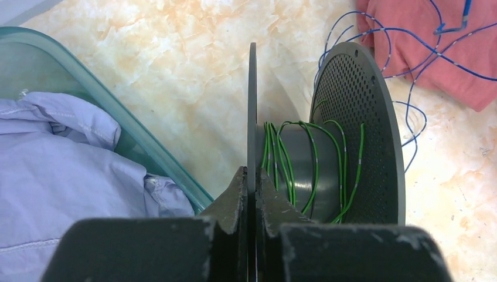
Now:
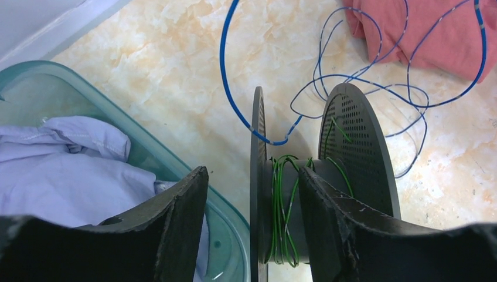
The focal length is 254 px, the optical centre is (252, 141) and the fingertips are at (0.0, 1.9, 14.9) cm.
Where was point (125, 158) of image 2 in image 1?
[113, 146]
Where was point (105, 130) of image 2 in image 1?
[94, 113]
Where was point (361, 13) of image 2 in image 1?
[374, 21]
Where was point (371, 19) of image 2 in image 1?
[384, 29]
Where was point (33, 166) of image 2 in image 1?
[10, 146]
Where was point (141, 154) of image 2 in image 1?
[127, 141]
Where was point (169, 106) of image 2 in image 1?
[157, 92]
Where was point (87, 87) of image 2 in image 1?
[70, 60]
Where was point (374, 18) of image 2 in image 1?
[387, 29]
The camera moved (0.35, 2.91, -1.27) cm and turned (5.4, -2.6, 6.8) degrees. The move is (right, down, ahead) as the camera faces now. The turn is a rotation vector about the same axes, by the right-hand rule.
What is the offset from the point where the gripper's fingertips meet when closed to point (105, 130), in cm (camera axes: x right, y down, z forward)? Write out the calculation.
Same point in image 1: (94, 113)
Lens distortion: small
With the camera's turn undone = (94, 113) rotated by (-5.4, 2.6, -6.8) degrees = (109, 155)
Shift in y = 155 − 130 = 25 px
Pixels from centre = 155 − 141 = 14 px
Depth = (focal length × move down − pixels from centre × move ahead) ÷ shift = (254 × 2.91 − 14 × (-1.27)) ÷ 25 = (739.14 − (-17.78)) ÷ 25 = 756.92 ÷ 25 = 30.3 cm
Right of the camera ≈ -17.7 cm
Down from the camera ≈ -1.3 cm
From the fingertips = (right, down, depth) − fingertips = (-17.7, -1.3, 30.3) − (0.0, 1.9, 14.9) = (-17.7, -3.2, 15.4) cm
Between the fingers? no
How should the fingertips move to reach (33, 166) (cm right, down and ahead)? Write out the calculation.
Same point in image 1: (10, 146)
Lens distortion: small
With the camera's turn undone = (10, 146) rotated by (-5.4, 2.6, -6.8) degrees = (32, 197)
Shift in y = 197 − 166 = 31 px
Pixels from centre = 197 − 141 = 56 px
Depth = (focal length × move down − pixels from centre × move ahead) ÷ shift = (254 × 2.91 − 56 × (-1.27)) ÷ 31 = (739.14 − (-71.12)) ÷ 31 = 810.26 ÷ 31 = 26.1 cm
Right of the camera ≈ -22.8 cm
Down from the camera ≈ 2.7 cm
From the fingertips = (right, down, depth) − fingertips = (-22.8, 2.7, 26.1) − (0.0, 1.9, 14.9) = (-22.8, 0.8, 11.2) cm
Between the fingers? no
